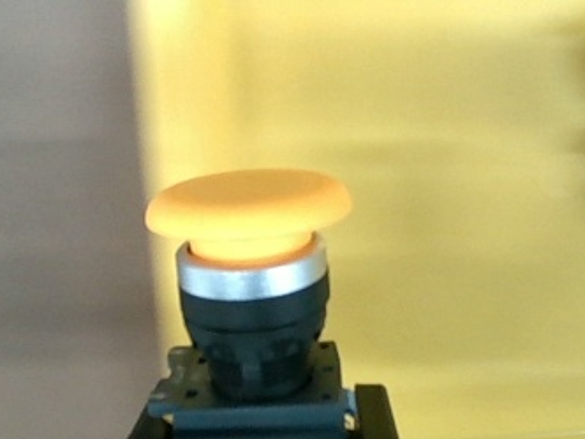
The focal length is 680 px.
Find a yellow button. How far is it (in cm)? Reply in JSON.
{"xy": [249, 217], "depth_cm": 12.2}
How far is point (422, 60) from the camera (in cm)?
22.3
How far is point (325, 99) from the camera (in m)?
0.224
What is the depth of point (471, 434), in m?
0.267
